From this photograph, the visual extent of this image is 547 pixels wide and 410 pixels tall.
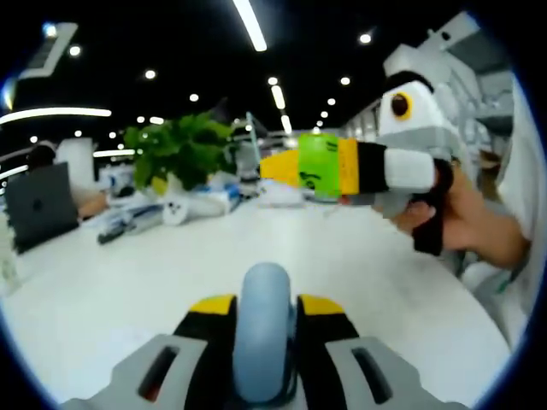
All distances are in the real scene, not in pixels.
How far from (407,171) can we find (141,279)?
0.25m

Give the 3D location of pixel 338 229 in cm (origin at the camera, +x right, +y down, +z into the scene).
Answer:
(10.6, 2.8, 27.2)

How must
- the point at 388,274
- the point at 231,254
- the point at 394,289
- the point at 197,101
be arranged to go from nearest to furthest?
the point at 394,289, the point at 388,274, the point at 231,254, the point at 197,101

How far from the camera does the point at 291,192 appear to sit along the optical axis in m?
0.43

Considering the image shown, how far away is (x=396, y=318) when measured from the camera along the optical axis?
91 millimetres

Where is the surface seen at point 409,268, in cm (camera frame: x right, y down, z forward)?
(14.5, 6.0, 14.3)

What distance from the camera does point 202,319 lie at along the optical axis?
0.08 metres

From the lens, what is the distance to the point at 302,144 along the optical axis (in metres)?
0.08

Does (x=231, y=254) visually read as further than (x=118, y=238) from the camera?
No

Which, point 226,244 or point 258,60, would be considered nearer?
point 226,244

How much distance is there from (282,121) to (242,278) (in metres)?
5.92

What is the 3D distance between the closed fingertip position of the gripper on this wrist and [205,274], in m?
0.09

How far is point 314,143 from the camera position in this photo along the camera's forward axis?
0.262ft

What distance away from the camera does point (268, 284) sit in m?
0.07

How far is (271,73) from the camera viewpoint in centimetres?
293.4

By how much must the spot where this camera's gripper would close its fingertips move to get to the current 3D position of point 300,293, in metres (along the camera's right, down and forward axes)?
(0.027, 0.018, 0.017)

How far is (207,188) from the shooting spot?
431 millimetres

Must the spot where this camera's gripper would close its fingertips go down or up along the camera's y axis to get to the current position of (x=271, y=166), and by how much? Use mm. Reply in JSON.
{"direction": "up", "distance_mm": 73}

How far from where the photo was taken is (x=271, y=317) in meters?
0.06

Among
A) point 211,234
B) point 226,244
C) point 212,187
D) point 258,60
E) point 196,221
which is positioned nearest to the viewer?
point 226,244

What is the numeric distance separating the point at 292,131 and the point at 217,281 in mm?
6269

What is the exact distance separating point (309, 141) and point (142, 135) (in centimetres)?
42.8

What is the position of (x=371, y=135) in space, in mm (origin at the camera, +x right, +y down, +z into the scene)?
(2886, -2208, 4362)

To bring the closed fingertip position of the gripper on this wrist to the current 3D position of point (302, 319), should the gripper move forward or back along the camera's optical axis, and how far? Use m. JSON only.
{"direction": "back", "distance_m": 0.041}

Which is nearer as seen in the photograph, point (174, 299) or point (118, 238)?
point (174, 299)

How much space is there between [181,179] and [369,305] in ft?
1.39

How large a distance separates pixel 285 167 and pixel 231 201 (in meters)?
0.36
